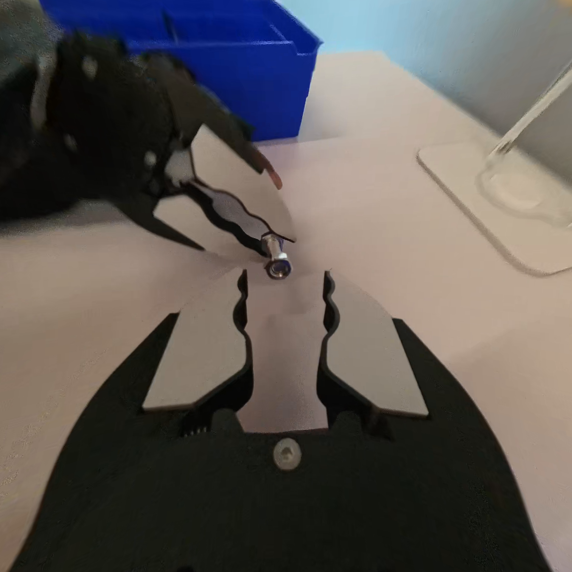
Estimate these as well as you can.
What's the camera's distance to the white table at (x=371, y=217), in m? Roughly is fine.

0.27 m

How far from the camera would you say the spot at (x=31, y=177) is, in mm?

194 mm

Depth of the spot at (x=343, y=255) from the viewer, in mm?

239 mm

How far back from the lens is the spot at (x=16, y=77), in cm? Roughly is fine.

7 cm

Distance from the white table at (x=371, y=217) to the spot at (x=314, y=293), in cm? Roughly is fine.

12 cm

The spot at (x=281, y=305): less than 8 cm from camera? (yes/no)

no

